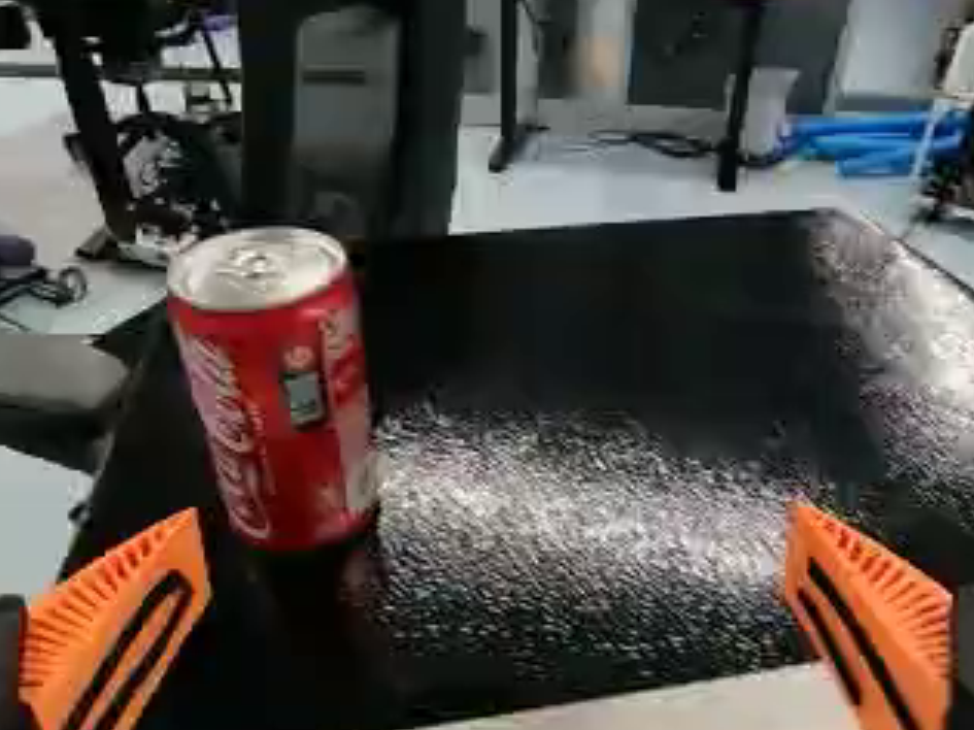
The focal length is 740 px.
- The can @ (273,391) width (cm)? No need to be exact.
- 6 centimetres
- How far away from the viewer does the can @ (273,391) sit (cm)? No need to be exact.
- 23 centimetres
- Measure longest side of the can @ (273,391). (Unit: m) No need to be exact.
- 0.11 metres
